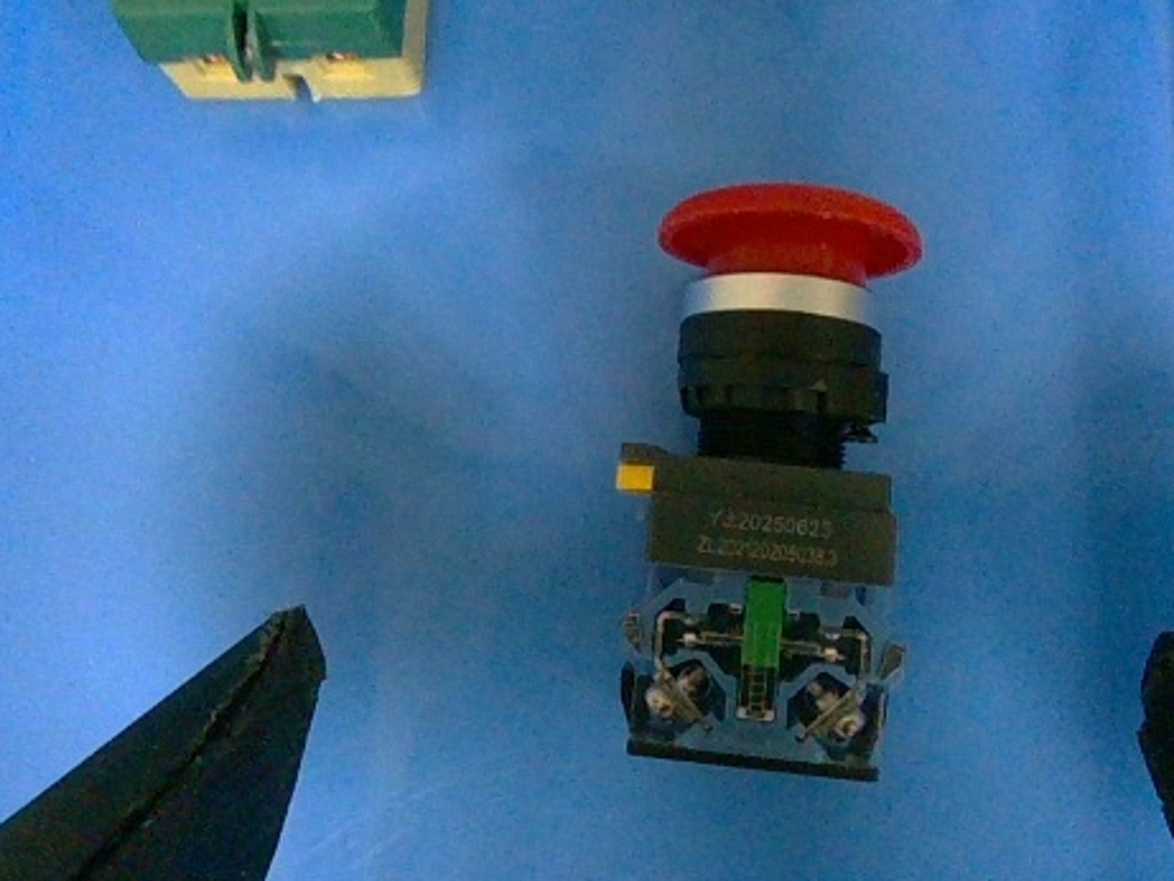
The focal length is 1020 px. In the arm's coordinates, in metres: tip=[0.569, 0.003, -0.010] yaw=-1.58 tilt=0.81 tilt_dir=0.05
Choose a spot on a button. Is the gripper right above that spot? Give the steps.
Button: at (775, 472)
Where the gripper would land: (698, 642)
Offset right in the picture ≈ 0.010 m
Offset up in the picture ≈ 0.021 m
Picture right, in the arm's axes = (cos(yaw), sin(yaw)) = (cos(-1.58), sin(-1.58)) = (-0.009, -1.000)
Picture up, in the arm's axes = (-sin(yaw), cos(yaw)) = (1.000, -0.009)
Move = offset right × picture right + offset up × picture up = 0.010 × (-0.009, -1.000) + 0.021 × (1.000, -0.009) = (0.021, -0.010) m
New position = tip + move = (0.569, 0.003) + (0.021, -0.010) = (0.590, -0.007) m
Length of the move = √(0.021² + (-0.010)²) = 0.023 m
Lined up (within 0.02 m)? 0.023 ≥ 0.02, so no
